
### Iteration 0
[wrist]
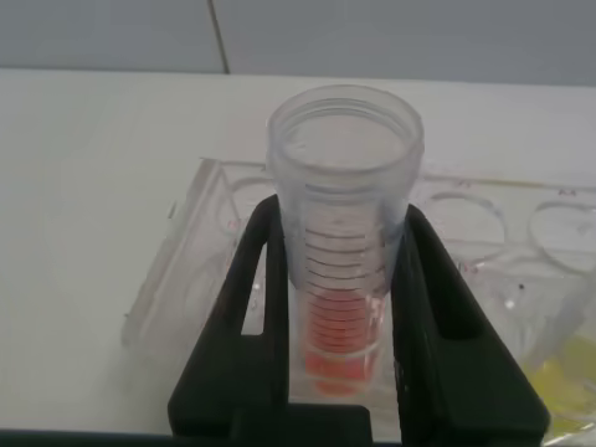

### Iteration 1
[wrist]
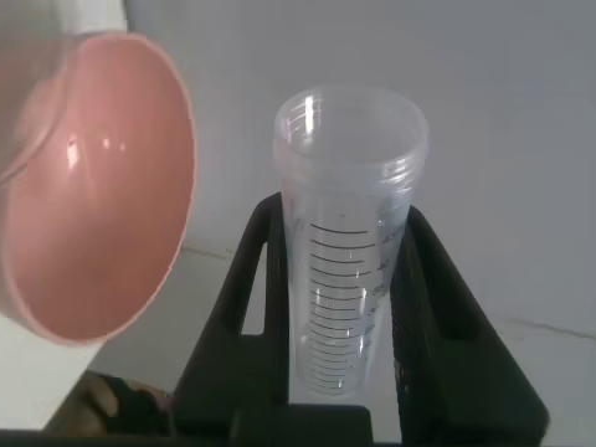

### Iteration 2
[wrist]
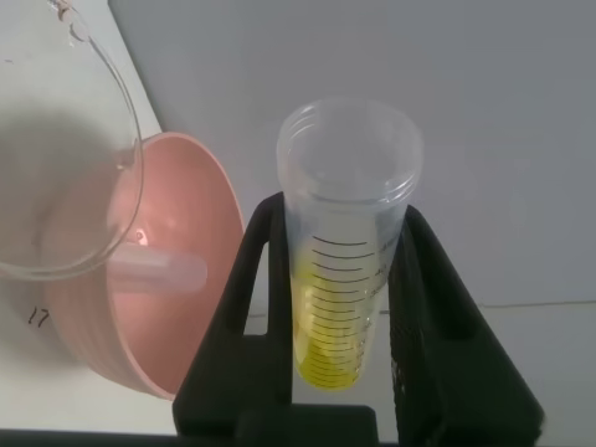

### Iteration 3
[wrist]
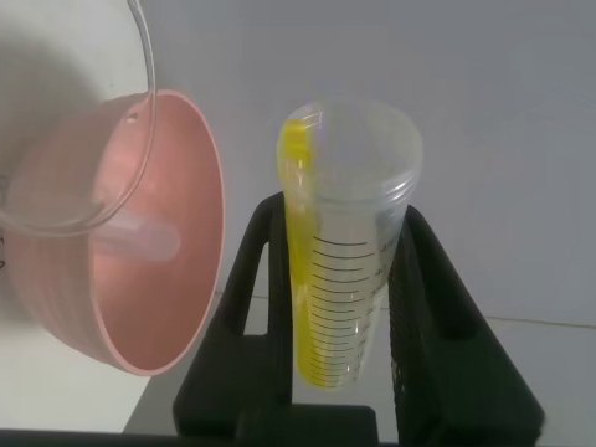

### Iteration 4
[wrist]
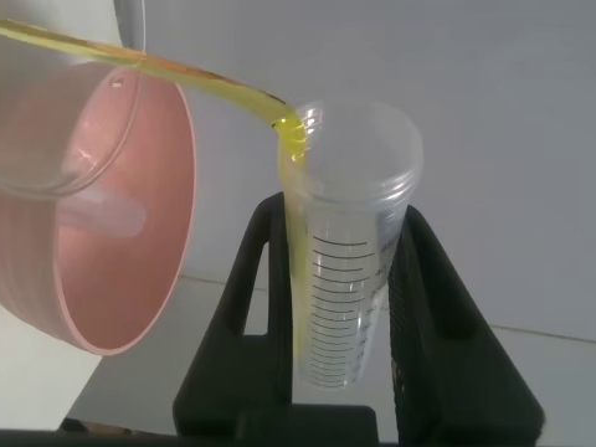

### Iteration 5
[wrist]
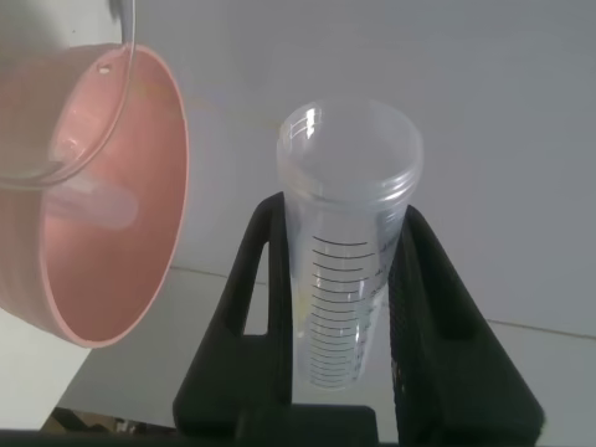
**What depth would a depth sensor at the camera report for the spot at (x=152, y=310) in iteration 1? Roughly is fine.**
51 cm

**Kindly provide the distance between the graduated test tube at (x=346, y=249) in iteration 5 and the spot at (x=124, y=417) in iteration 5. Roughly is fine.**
67 cm

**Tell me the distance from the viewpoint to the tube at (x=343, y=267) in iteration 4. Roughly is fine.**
11 cm

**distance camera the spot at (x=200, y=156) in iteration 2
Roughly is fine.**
25 cm

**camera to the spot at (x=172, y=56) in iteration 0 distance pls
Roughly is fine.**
34 cm

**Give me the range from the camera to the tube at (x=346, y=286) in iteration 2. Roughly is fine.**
11 cm

